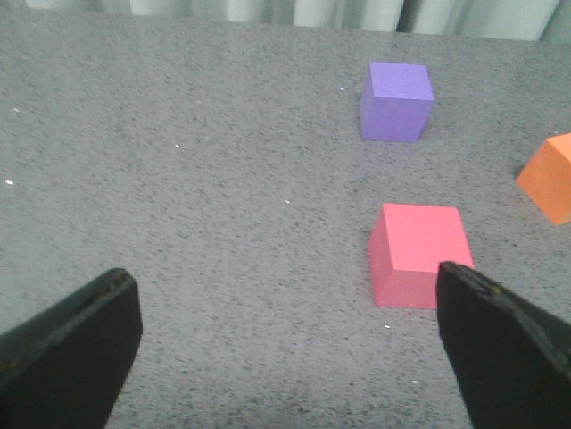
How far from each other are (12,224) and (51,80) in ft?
0.68

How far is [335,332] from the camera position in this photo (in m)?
0.34

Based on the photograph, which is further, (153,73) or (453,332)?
(153,73)

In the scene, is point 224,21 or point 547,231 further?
point 224,21

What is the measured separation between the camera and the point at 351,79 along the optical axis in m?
0.55

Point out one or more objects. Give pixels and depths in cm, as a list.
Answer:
- purple block [396,101]: 44.0 cm
- orange block [551,178]: 41.2 cm
- red-pink block [418,254]: 32.1 cm

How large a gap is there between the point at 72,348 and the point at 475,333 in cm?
7.4

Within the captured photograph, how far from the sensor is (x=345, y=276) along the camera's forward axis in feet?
1.23

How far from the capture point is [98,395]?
8.3cm

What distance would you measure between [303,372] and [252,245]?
0.380 ft

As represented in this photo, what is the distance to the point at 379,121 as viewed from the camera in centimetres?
46.1

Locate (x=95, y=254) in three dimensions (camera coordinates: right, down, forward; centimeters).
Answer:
(-16.2, 5.1, 37.5)

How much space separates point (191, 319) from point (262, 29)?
425 mm

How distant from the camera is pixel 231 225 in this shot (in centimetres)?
40.1

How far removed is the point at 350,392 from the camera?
0.32 metres

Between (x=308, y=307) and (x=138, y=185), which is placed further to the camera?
(x=138, y=185)

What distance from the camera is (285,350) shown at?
1.085 ft

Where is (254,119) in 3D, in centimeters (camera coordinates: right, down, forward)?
(-3.6, -8.5, 49.5)
